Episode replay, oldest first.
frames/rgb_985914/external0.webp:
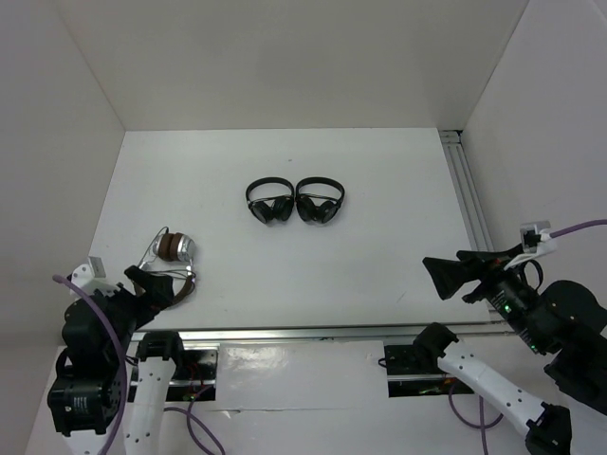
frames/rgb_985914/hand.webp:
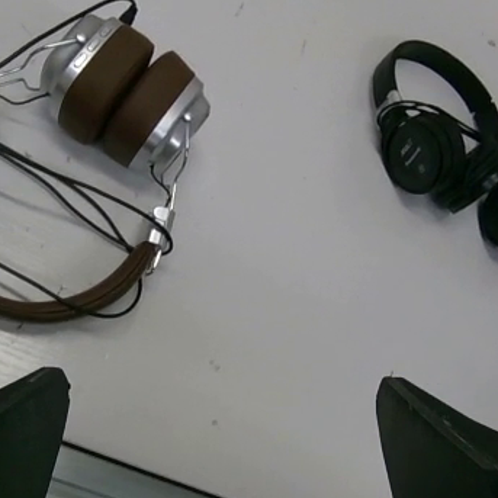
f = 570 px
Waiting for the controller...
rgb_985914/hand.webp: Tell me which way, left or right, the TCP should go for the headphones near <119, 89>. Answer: Left
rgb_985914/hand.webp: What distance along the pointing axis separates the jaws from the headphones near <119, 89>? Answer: 23.7 centimetres
